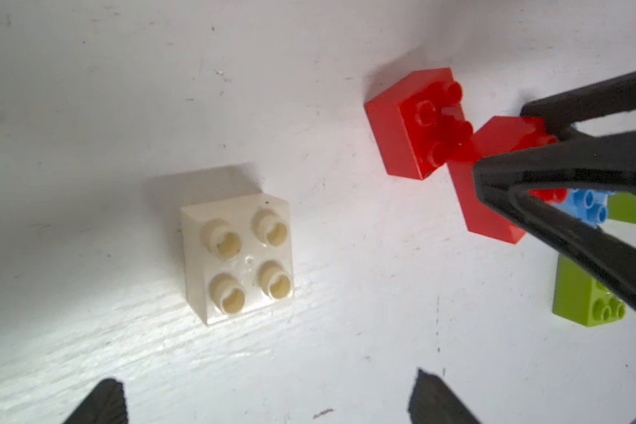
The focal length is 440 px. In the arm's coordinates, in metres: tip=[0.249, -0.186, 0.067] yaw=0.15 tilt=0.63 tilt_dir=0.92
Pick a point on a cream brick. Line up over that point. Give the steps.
Cream brick: at (238, 257)
Where the gripper would land: (212, 326)
Offset right in the image ≈ 0.007 m
Offset up in the image ≈ 0.019 m
Image right, in the arm's axes = (cos(yaw), sin(yaw)) = (cos(0.15), sin(0.15)) = (0.989, 0.149)
Image up, in the arm's axes = (-sin(yaw), cos(yaw)) = (-0.149, 0.989)
Move = offset right · image right + offset up · image up = 0.007 · (0.989, 0.149) + 0.019 · (-0.149, 0.989) = (0.004, 0.020) m
Goal = tip + move = (0.249, -0.186) + (0.004, 0.020) = (0.253, -0.166) m
Length of the move = √(0.004² + 0.020²) = 0.02040 m
Lined up to begin with (within 0.02 m)? 0.02040 ≥ 0.02, so no
